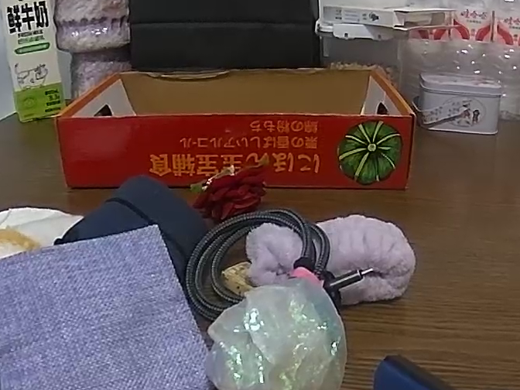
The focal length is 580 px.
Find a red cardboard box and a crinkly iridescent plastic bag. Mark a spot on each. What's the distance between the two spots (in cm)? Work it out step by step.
Red cardboard box: at (331, 128), depth ≈ 48.6 cm
Crinkly iridescent plastic bag: at (275, 359), depth ≈ 23.6 cm
Offset in the image plane ≈ 16.5 cm
Depth offset = 48.6 − 23.6 = 25.0 cm
Total distance = √(offset in the image plane² + depth offset²) = √(16.5² + 25.0²) = 30.0 cm
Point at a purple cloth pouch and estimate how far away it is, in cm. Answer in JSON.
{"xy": [90, 334], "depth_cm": 27.9}
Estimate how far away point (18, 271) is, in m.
0.287
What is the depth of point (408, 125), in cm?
47.5
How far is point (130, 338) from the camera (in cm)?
28.6
